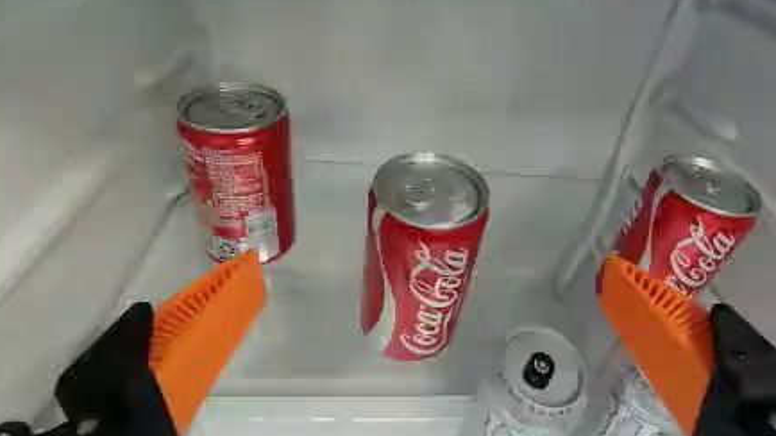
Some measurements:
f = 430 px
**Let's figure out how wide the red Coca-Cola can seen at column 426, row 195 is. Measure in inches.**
About 2.0 inches.

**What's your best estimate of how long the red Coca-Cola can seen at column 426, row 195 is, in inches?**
About 4.4 inches.

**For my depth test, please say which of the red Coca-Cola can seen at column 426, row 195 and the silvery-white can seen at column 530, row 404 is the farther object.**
The silvery-white can.

